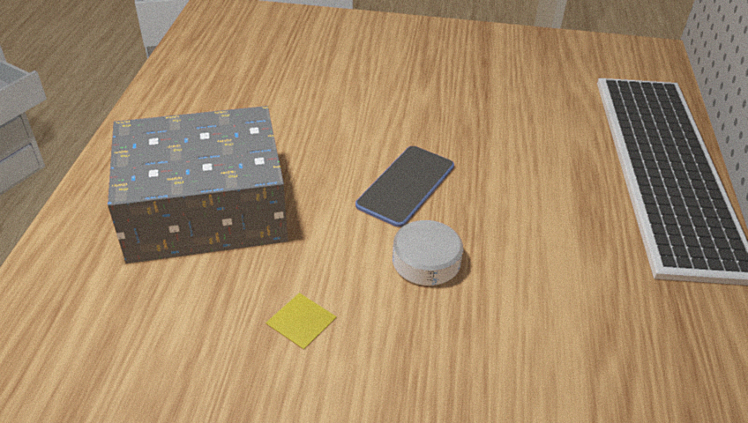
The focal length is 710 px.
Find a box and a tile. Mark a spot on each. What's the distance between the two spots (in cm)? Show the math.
Box: at (196, 184), depth: about 83.3 cm
Tile: at (301, 321), depth: about 81.4 cm
Difference across the image: about 20.0 cm
Depth difference = 83.3 - 81.4 = 1.9 cm
Total distance = sqrt(difference across the image^2 + depth difference^2) = sqrt(20.0^2 + 1.9^2) = 20.1 cm
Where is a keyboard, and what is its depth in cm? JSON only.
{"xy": [673, 185], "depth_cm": 98.4}
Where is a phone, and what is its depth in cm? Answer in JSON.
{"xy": [405, 186], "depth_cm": 98.0}
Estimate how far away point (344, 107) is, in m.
1.12
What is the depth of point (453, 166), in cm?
102.0
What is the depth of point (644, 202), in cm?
95.7
